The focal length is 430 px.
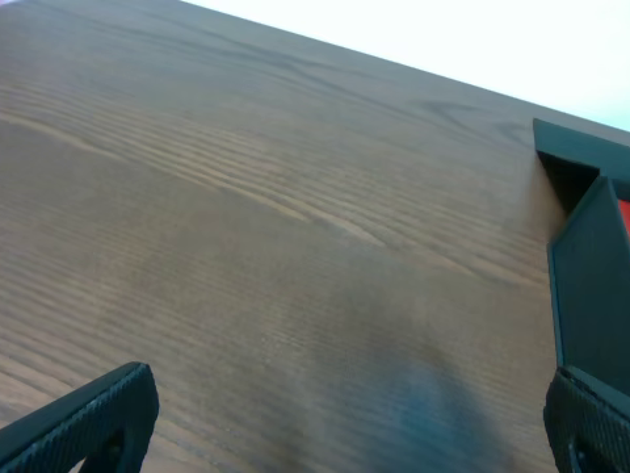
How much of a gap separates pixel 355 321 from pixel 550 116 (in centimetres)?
42.7

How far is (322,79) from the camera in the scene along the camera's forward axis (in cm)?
50.2

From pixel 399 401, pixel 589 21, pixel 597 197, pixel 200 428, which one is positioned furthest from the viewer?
pixel 589 21

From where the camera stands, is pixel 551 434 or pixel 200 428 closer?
pixel 551 434

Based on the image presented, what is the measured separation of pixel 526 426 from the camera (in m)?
0.234

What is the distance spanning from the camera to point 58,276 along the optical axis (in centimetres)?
27.2

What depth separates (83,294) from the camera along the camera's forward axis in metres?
0.264

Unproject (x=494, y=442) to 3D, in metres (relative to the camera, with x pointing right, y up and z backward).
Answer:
(0.098, -0.113, -0.225)

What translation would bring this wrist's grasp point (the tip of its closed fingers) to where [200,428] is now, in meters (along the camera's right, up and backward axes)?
(-0.064, -0.062, -0.122)

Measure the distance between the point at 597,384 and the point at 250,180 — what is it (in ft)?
1.012

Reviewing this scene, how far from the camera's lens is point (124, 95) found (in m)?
0.424

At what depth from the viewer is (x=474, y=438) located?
22.6 centimetres

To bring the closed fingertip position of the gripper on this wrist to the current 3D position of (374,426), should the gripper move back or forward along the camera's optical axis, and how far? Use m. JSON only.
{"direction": "forward", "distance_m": 0.131}

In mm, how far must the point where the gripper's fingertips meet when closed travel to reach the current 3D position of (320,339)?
167

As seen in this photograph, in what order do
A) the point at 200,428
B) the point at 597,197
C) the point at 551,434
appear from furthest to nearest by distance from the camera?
the point at 597,197, the point at 200,428, the point at 551,434

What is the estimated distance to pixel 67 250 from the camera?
0.286m

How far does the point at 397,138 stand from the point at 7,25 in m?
0.446

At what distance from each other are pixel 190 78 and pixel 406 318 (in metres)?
0.348

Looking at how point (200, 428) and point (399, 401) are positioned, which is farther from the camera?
point (399, 401)

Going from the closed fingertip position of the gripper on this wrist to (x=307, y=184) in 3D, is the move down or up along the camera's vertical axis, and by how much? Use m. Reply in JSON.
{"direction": "up", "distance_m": 0.078}

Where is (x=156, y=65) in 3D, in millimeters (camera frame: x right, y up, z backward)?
(-171, 186, -475)

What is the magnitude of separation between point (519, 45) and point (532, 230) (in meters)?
0.291

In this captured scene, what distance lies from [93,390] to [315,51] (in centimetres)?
54.9

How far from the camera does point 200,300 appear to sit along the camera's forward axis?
0.270 metres

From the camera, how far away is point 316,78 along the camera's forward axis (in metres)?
0.502

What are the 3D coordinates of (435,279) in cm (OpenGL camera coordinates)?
(8.7, -3.1, -30.4)

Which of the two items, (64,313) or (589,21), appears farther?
(589,21)
